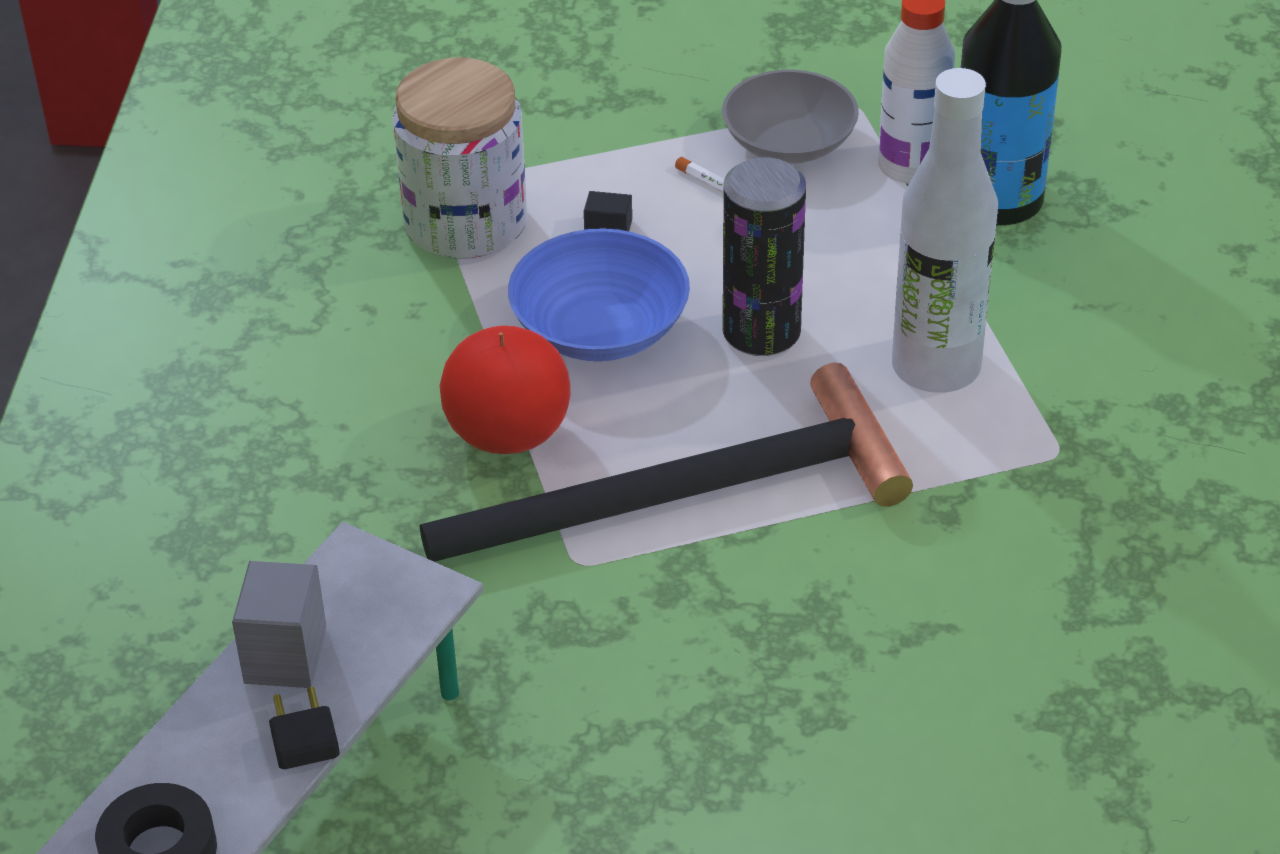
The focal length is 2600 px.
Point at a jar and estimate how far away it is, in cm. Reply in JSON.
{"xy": [460, 158], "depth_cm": 175.4}
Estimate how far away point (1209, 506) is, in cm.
164.1
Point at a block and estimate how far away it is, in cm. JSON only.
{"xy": [608, 211], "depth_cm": 182.1}
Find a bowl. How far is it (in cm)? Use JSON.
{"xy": [790, 115], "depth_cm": 192.7}
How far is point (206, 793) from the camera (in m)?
1.398
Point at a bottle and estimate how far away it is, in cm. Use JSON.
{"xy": [946, 246], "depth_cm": 163.1}
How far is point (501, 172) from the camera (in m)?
1.778
